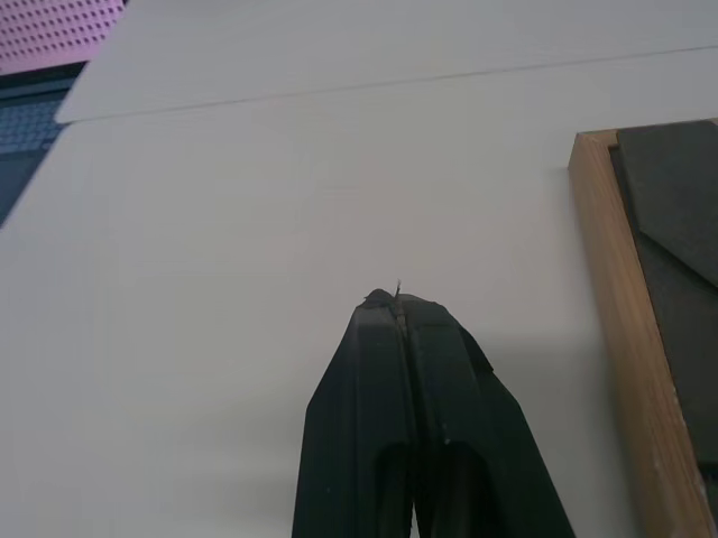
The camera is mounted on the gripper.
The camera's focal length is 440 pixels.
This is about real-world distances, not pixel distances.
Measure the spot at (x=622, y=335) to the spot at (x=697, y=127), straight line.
It comes to 86 millimeters.
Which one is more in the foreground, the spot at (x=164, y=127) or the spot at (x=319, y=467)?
The spot at (x=319, y=467), by the look of it.
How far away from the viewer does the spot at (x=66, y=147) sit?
Around 301 millimeters.
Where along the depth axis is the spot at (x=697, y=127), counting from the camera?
Roughly 156 millimeters.
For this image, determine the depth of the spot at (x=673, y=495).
Close to 103 millimeters.
